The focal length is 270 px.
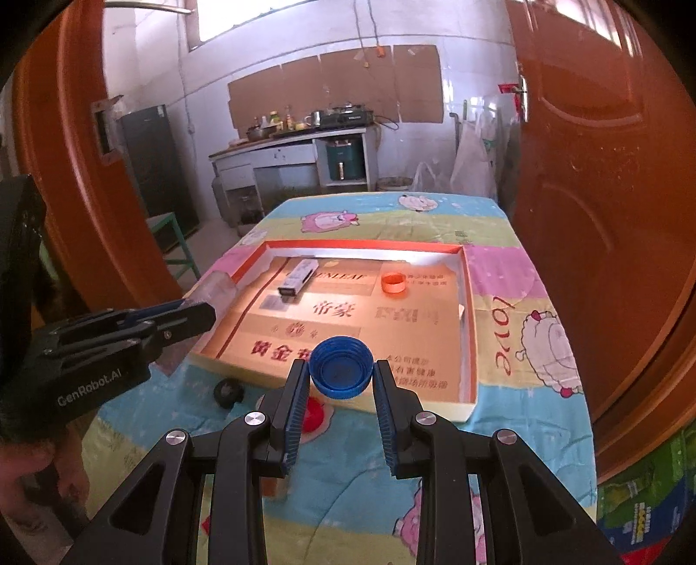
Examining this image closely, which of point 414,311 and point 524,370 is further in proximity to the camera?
point 414,311

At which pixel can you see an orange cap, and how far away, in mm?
[394,284], 309 mm

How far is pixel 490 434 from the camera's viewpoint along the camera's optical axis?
0.17 metres

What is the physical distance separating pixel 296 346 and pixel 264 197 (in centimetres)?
191.5

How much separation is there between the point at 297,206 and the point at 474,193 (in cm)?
106.4

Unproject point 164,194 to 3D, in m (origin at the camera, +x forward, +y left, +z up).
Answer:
(2.062, 1.748, 1.005)

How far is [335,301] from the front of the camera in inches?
12.48

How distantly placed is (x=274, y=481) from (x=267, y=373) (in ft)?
0.30

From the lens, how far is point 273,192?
198.4 centimetres

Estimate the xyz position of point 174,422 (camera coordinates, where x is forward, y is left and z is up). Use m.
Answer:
(0.213, 0.173, -0.128)

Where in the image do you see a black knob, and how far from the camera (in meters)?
[229,392], 0.229 meters

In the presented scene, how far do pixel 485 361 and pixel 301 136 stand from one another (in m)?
1.68

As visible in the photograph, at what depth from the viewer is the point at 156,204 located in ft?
6.50

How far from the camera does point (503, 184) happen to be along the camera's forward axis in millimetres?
1260

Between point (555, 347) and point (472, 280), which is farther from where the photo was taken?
point (472, 280)

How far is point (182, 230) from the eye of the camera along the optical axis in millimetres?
2403

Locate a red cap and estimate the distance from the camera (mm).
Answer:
(312, 418), 202 mm

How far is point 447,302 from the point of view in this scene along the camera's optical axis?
289 millimetres

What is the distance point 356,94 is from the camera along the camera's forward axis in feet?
5.30

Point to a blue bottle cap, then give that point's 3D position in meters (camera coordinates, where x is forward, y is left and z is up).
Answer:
(340, 373), at (0.126, 0.001, -0.036)

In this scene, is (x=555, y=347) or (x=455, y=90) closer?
(x=555, y=347)
